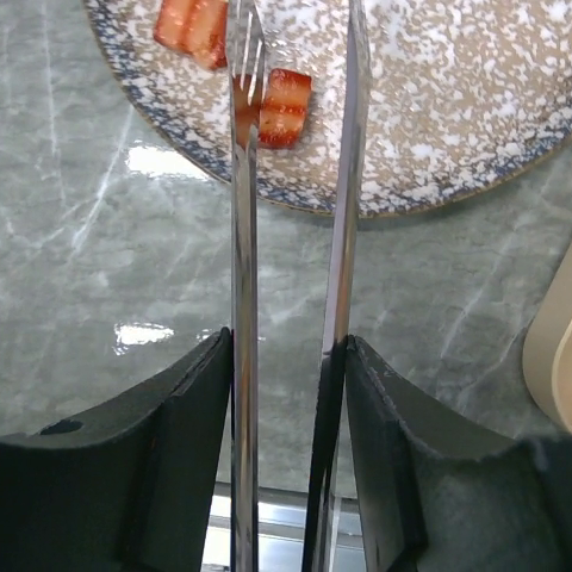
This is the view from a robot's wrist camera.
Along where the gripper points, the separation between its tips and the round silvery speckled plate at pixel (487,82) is 13.7 cm.
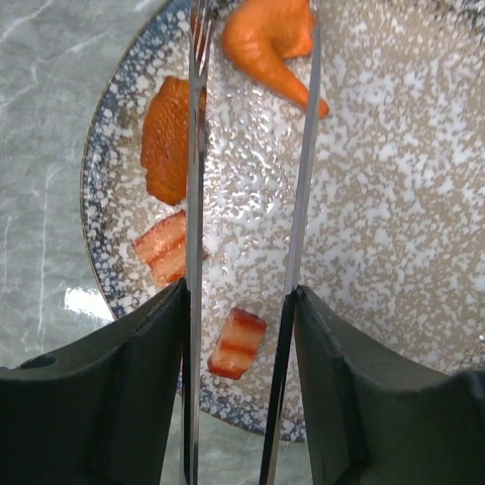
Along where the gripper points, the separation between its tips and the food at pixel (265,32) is 13.1 cm.
